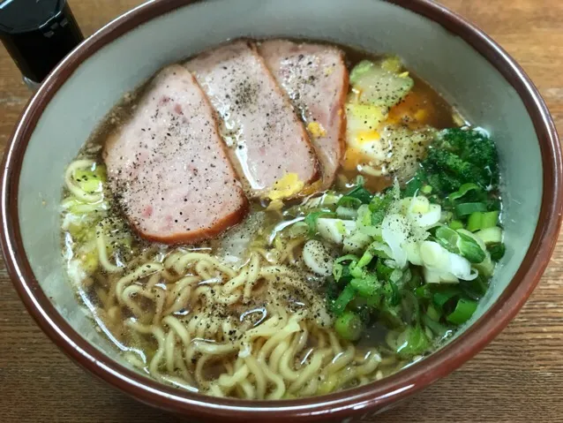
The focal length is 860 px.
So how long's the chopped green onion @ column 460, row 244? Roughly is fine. Approx. 2 centimetres.
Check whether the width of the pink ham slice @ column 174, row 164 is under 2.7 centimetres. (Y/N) N.
